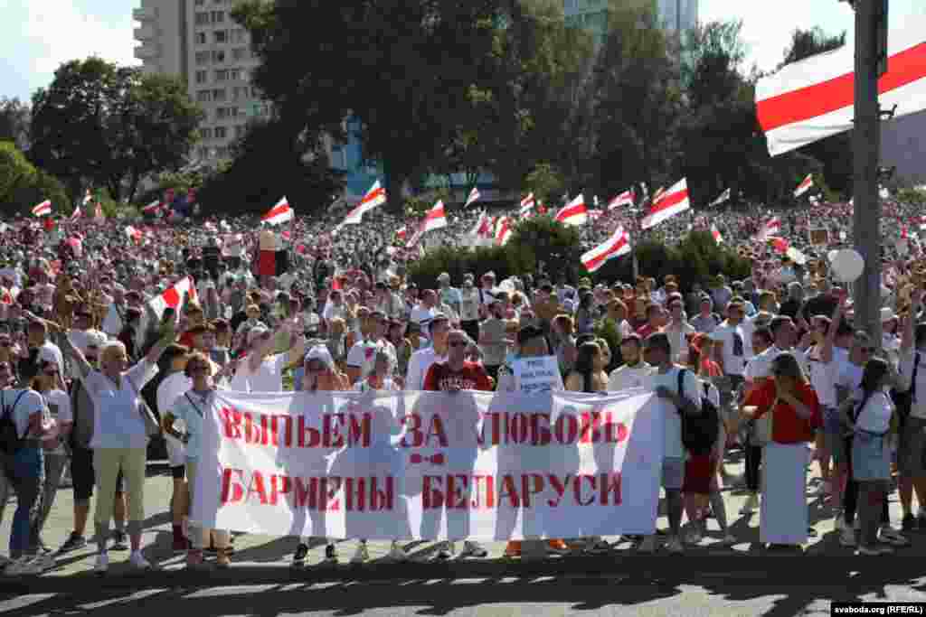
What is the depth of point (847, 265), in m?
12.219
